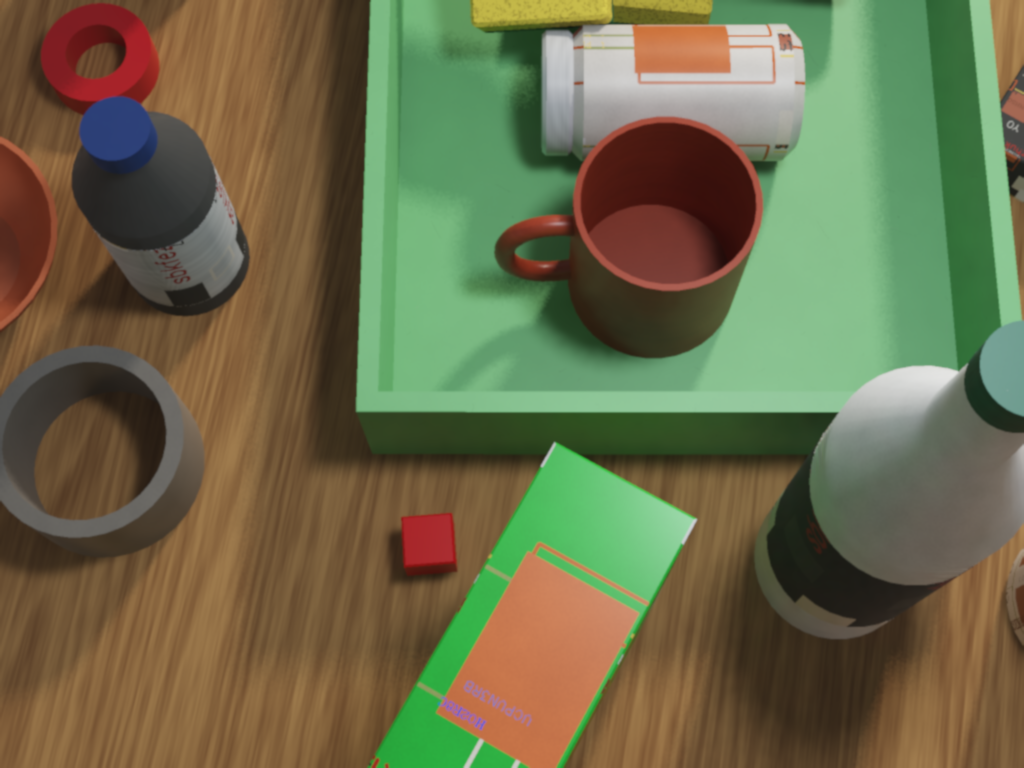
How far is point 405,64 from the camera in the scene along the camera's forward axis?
0.810 meters

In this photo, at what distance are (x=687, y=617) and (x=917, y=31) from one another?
1.115ft

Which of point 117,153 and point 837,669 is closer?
point 117,153

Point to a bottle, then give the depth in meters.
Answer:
(900, 493), 0.522 meters

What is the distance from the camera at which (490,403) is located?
678 mm

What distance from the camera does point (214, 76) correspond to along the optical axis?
81.2cm

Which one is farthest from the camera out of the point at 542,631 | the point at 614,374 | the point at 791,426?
the point at 614,374

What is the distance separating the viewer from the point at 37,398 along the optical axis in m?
0.726

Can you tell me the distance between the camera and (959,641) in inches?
28.33

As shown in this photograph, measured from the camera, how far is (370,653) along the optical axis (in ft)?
2.364

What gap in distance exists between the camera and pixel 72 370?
0.722 metres

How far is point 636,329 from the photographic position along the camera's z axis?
72.2 centimetres

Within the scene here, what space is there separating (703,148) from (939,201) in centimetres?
15.3

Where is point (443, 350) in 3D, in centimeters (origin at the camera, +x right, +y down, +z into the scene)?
(-3.4, -1.7, 76.2)

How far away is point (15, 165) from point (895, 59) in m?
0.460

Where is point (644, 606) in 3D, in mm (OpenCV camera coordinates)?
(45, 76, 519)

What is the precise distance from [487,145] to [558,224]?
0.121 metres

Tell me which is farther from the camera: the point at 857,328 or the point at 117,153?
the point at 857,328
